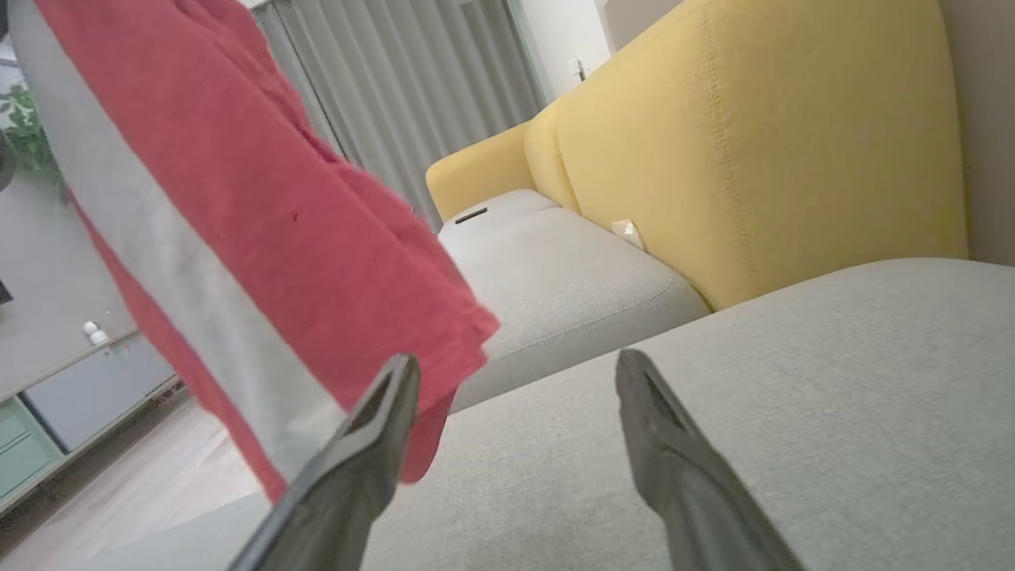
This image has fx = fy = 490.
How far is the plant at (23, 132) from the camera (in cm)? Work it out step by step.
Real size ≈ 51.4 cm
Endpoints: (8, 91), (44, 185)
Apparent size = √((44 - 8)² + (185 - 91)²) = 101 px
Distance from the camera = focal length · real size / apparent size = 490 · 51.4 / 101 = 249.4 cm
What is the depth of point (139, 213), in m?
0.18
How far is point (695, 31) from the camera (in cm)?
54.3
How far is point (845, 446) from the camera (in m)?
0.26
